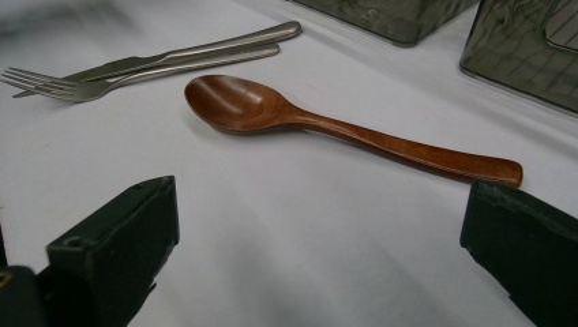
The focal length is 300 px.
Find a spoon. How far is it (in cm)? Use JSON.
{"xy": [235, 104], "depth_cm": 17.1}
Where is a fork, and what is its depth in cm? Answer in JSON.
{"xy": [51, 86], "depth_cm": 22.1}
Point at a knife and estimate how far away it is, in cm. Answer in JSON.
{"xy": [285, 30], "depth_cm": 23.1}
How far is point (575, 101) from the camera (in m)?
0.149
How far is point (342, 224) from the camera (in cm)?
13.0
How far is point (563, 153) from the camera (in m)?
0.137
